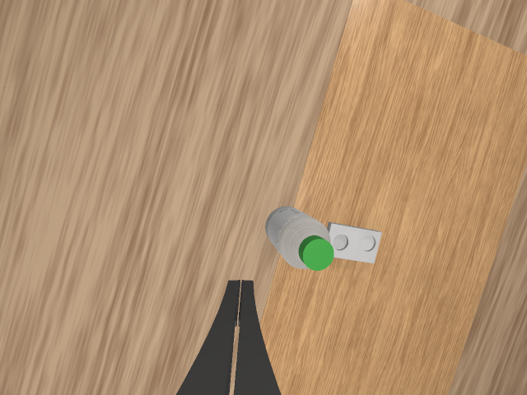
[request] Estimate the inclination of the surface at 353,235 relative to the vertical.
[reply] 90°.
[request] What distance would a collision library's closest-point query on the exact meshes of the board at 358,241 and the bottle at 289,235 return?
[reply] 1.2 in.
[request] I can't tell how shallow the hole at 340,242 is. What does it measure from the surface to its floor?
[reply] 0.2 in.
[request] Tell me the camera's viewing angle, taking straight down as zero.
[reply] 12°.
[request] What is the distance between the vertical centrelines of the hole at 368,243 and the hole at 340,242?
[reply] 1.6 in.
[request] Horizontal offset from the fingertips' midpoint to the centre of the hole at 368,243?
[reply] 7.7 in.
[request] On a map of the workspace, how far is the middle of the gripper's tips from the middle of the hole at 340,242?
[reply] 6.2 in.
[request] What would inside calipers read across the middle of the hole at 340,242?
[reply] 0.9 in.
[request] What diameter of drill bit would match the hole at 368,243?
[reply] 0.9 in.
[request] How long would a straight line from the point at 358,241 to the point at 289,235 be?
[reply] 5.8 in.
